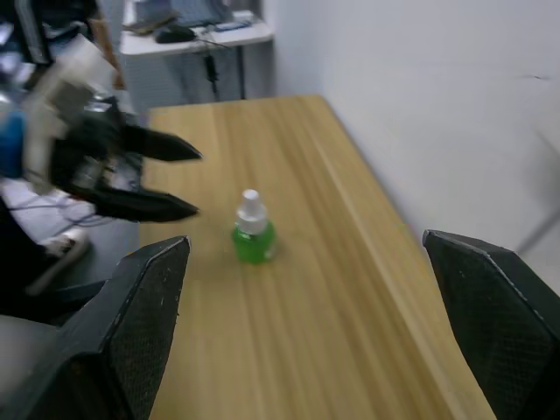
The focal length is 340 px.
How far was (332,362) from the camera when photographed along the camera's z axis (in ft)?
0.914

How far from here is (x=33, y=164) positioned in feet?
0.760

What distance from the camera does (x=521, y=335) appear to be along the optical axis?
0.064 metres

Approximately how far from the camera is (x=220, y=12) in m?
0.992

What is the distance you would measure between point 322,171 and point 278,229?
114 millimetres

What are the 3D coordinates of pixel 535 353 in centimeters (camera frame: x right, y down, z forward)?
(4.6, 2.5, 6.0)

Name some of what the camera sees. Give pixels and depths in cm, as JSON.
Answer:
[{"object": "bottle", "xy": [252, 231], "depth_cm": 32.3}]

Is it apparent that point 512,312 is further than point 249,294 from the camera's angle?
No

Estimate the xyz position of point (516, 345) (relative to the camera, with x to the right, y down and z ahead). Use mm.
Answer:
(46, 26, 65)

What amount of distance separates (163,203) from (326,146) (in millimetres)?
291

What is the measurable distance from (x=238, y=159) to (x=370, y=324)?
0.268 m

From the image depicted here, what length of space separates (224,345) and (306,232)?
145 millimetres

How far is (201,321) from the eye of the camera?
0.992ft

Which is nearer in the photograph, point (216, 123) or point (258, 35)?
point (216, 123)

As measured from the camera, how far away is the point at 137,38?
2.939 feet

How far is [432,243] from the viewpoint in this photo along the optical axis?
101 mm

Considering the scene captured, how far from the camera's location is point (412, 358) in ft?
0.922

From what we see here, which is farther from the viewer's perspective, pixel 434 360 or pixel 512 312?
pixel 434 360
